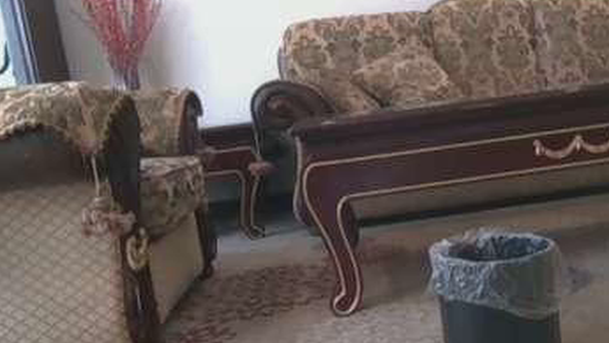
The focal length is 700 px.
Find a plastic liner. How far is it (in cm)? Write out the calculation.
Position in the image: (503, 271)
Opposite edges: (431, 265), (565, 279)
Apparent size = sqrt((565 - 431)^2 + (279 - 265)^2) = 135 px
Physical size: about 22.6 cm
Depth = focal length * physical size / apparent size = 700 * 22.6 / 135 = 117.2 cm
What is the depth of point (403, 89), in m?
3.206
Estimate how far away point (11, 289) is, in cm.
153.3
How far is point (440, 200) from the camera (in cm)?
287.4
